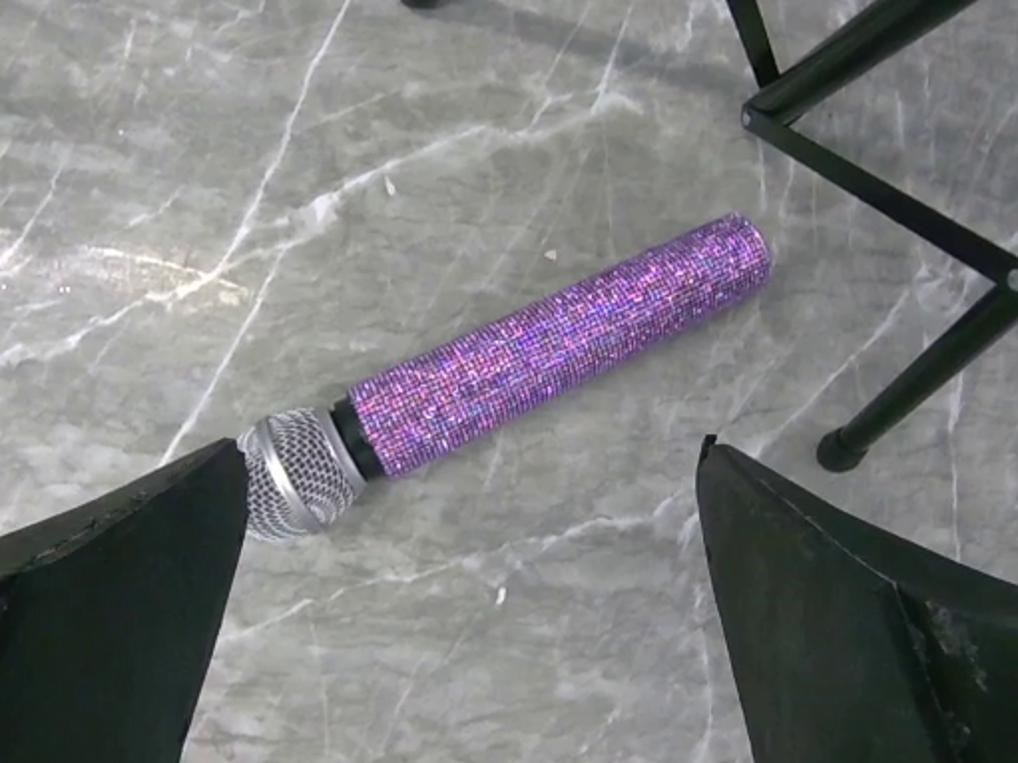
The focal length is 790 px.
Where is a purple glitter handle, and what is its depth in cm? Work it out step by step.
Pixel: (441, 399)
Opposite edges: (367, 435), (766, 249)
Apparent size = sqrt((766 - 367)^2 + (435 - 249)^2) = 440 px
Actual size: about 18.1 cm
Distance from the camera = focal length * actual size / apparent size = 790 * 18.1 / 440 = 32.5 cm
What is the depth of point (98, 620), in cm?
9.5
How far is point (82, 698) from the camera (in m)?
0.091
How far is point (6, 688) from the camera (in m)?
0.077
